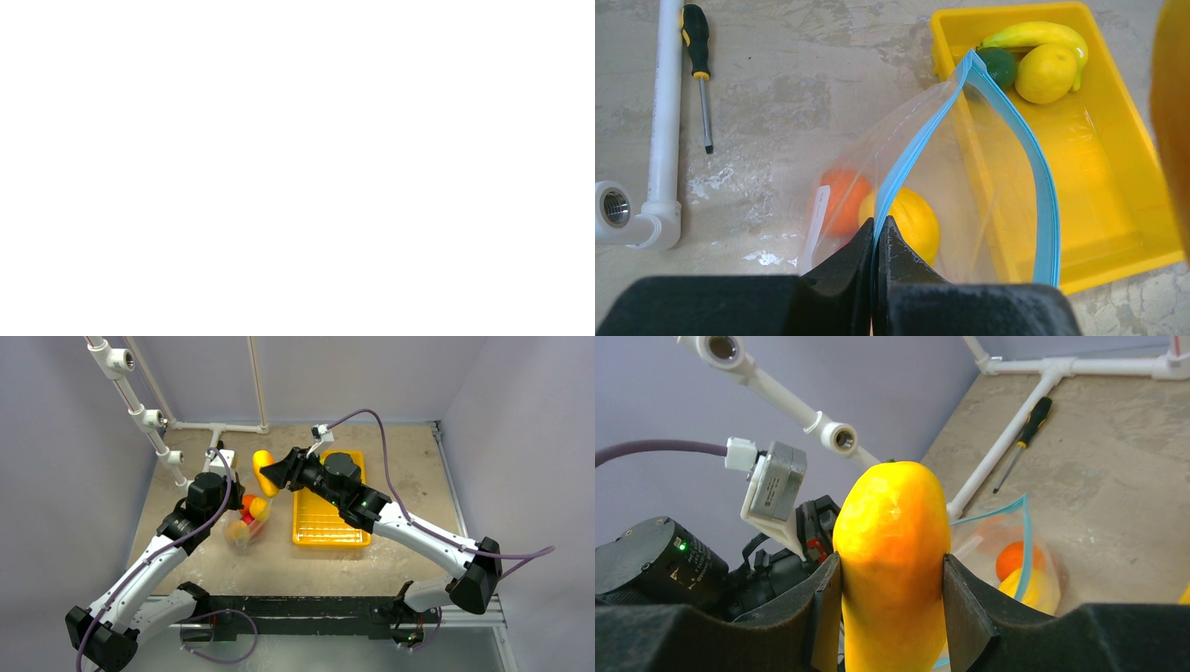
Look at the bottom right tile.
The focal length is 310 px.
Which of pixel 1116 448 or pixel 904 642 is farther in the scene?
pixel 1116 448

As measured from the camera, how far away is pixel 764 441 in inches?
22.41

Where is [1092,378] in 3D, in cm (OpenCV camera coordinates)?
(34.3, -23.0, 53.3)

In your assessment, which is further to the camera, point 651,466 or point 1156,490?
point 651,466

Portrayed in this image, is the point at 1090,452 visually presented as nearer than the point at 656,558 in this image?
No

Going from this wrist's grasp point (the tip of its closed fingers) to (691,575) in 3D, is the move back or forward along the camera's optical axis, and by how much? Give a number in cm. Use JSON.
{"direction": "forward", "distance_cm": 4.0}

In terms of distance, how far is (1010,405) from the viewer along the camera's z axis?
63.5 cm

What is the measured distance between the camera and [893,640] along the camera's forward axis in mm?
139

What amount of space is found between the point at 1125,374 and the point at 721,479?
0.71 metres

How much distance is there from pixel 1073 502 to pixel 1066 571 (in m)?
0.11

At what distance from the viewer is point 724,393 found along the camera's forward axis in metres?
0.51

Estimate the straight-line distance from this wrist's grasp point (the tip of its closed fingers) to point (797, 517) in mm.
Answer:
114

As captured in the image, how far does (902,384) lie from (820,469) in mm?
268

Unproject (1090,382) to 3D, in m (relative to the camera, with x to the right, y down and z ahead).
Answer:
(0.340, -0.223, 0.532)

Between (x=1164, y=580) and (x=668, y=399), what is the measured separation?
726 millimetres

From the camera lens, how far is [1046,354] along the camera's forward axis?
0.65 meters

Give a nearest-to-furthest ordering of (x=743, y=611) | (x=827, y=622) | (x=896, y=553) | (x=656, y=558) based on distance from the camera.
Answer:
(x=827, y=622) → (x=896, y=553) → (x=656, y=558) → (x=743, y=611)

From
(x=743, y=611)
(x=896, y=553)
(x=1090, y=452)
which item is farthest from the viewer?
(x=1090, y=452)

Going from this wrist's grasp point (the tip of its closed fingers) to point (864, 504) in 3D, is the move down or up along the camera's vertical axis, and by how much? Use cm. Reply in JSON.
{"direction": "up", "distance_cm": 2.8}

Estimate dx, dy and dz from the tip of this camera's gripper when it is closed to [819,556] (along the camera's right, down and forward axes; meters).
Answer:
(-0.053, 0.007, 0.065)

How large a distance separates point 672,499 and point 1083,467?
0.68 meters

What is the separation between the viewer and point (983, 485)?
0.58m

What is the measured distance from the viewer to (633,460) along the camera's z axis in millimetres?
477

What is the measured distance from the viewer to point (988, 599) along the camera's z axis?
0.08 metres

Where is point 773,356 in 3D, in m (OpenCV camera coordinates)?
(-0.222, -0.269, 0.535)

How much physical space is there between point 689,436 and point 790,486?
17.32 inches

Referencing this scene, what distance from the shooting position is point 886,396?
67.3cm
